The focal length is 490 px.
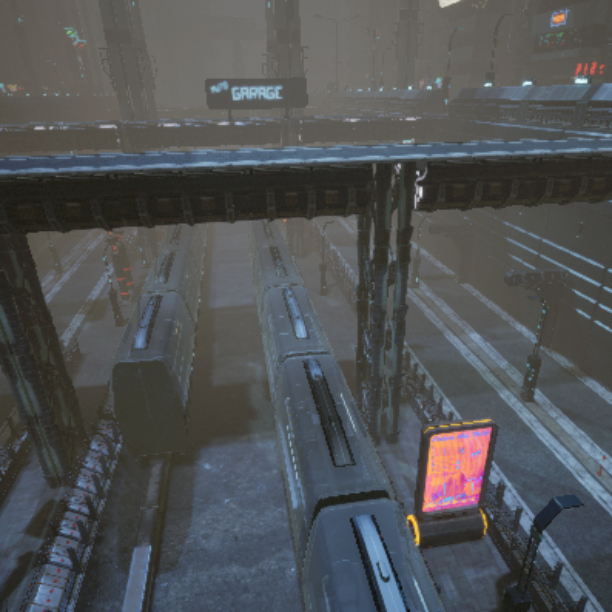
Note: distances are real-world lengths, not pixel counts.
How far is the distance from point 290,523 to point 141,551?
5.63 metres

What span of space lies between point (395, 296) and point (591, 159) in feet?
26.8

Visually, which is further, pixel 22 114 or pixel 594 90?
pixel 22 114

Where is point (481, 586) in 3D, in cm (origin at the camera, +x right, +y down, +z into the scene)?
(568, 905, 1450)

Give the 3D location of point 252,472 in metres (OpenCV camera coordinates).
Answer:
(-2.43, 7.68, 21.80)

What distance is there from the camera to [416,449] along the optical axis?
69.4 ft

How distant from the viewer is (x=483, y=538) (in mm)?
16280

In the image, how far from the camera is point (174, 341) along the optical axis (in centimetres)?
2725

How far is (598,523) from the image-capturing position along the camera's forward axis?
1665 centimetres

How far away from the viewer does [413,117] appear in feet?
161

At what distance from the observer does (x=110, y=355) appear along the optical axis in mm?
31098

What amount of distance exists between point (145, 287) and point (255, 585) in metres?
31.0

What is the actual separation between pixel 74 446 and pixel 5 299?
27.3 feet

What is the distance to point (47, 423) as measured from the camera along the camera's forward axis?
18.7m

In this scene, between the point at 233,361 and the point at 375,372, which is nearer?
the point at 375,372

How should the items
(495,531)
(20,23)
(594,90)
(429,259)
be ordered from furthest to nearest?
(20,23) > (429,259) > (594,90) > (495,531)

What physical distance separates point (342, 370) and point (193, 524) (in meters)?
12.4

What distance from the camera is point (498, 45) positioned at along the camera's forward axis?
63.6 m

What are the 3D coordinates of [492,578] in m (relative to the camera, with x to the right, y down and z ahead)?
(6.12, 8.93, 14.73)

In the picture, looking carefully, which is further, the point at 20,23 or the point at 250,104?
the point at 20,23

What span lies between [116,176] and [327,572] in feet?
42.7

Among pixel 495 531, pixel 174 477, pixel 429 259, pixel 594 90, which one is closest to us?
pixel 495 531

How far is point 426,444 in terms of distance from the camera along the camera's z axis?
14.6 m
